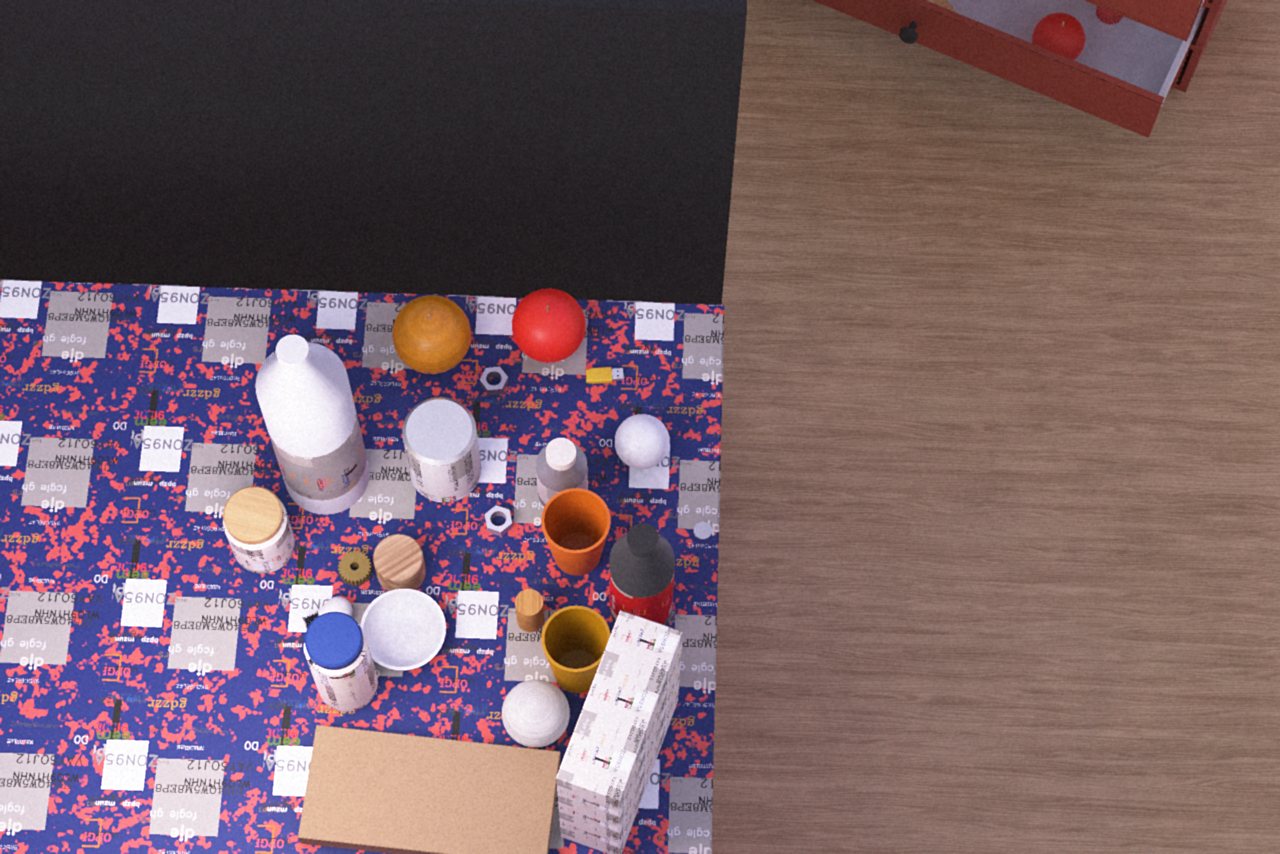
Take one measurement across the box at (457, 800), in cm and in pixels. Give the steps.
Real span ≈ 24.2 cm
Edges: (307, 784), (553, 811)
Apparent span = √((553 - 307)² + (811 - 784)²) = 247 px
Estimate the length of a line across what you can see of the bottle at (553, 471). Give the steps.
Real span ≈ 5.0 cm
Edges: (536, 473), (586, 469)
Apparent span = √((586 - 536)² + (473 - 469)²) = 50 px
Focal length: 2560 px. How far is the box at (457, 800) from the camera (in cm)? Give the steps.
Distance from the camera = focal length · real span / apparent span = 2560 · 24.2 / 247 = 250.8 cm
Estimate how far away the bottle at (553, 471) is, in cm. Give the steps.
Distance from the camera = focal length · real span / apparent span = 2560 · 5.0 / 50 = 256.0 cm
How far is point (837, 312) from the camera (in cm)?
362.0
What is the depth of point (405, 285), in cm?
325.5
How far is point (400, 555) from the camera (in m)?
2.576
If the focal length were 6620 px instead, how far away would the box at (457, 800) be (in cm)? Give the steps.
Distance from the camera = focal length · real span / apparent span = 6620 · 24.2 / 247 = 648.6 cm
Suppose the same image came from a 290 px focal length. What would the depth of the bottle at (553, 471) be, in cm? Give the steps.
Distance from the camera = focal length · real span / apparent span = 290 · 5.0 / 50 = 29.0 cm
